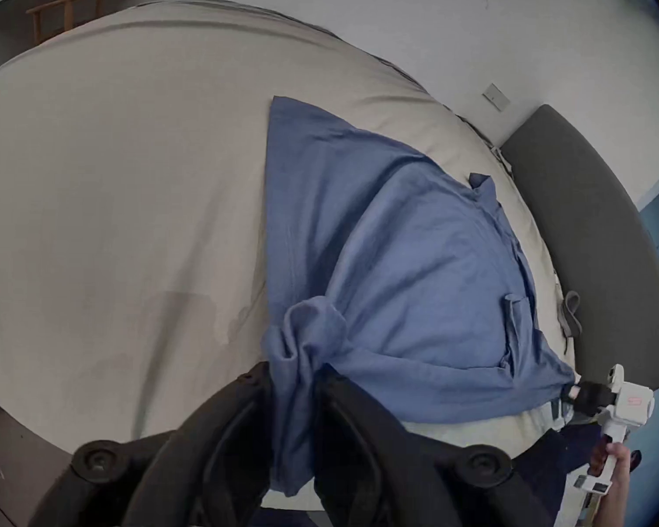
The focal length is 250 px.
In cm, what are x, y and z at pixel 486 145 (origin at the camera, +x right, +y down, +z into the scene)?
(91.9, -65.7, 115.0)

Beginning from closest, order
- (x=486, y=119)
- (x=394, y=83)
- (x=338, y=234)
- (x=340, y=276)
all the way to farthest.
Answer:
(x=340, y=276), (x=338, y=234), (x=394, y=83), (x=486, y=119)

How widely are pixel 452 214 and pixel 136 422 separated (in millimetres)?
470

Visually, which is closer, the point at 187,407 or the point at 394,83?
the point at 187,407

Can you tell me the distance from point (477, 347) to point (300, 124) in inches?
14.57

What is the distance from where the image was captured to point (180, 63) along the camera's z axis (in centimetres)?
26.4

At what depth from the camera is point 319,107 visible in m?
0.359

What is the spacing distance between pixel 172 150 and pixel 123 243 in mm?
111

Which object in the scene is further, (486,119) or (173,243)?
(486,119)

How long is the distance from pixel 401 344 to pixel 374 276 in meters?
0.066

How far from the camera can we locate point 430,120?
2.243ft

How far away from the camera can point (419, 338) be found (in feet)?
0.726

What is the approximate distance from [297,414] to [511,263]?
0.563 m

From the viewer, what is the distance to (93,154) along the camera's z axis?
0.477 ft

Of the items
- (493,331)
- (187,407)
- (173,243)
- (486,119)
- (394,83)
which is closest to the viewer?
(187,407)

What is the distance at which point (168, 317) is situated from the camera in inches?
5.37

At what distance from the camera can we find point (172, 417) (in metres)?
0.112

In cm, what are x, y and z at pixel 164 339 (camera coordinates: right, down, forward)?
(-10.4, 5.0, 13.0)

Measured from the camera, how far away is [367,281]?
21.9cm

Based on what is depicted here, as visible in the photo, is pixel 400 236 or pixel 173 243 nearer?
pixel 173 243

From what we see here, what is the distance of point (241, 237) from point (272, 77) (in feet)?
1.149

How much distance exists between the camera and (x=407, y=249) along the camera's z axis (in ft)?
0.877

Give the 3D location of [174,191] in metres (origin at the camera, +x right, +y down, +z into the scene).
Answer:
(-0.130, -0.062, 0.176)
